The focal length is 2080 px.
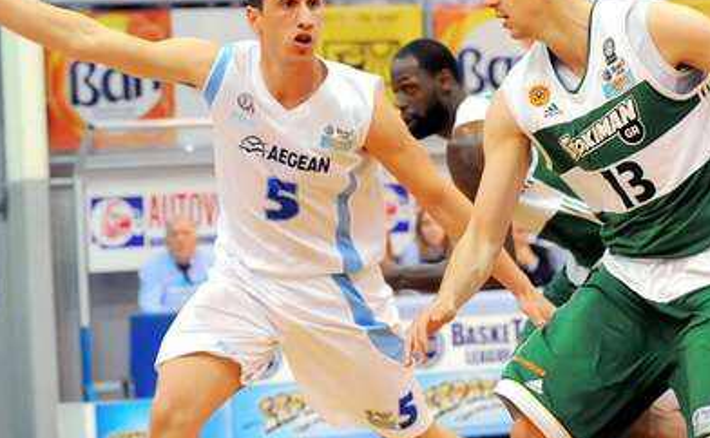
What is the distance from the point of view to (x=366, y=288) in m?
6.93

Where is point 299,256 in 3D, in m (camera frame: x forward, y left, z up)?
(6.87, 0.18, -0.12)

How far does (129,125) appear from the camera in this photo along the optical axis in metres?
14.5

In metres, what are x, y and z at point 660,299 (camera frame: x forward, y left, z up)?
(6.01, -0.89, -0.23)

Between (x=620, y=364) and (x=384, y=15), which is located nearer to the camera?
(x=620, y=364)

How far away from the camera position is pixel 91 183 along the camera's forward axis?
48.2 feet

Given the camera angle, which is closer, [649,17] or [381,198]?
[649,17]

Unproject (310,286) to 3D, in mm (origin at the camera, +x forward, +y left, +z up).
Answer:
(6848, 146, -224)

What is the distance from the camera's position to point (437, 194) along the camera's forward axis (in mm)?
6715

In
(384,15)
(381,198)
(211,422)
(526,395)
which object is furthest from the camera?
(384,15)

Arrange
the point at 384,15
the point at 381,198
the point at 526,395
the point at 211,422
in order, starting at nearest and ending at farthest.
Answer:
the point at 526,395, the point at 381,198, the point at 211,422, the point at 384,15

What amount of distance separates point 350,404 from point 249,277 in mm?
545

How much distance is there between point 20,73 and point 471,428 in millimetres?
4103

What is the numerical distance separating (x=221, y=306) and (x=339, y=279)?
0.41 metres

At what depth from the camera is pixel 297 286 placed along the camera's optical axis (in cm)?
683

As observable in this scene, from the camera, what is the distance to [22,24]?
639 cm

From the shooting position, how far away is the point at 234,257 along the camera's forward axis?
6916mm

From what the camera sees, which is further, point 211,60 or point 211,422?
point 211,422

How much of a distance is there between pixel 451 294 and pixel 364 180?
3.54ft

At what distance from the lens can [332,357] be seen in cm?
685

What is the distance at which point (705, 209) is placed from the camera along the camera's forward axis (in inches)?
237

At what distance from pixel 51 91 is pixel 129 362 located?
2188 millimetres

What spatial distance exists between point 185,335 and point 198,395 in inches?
10.4
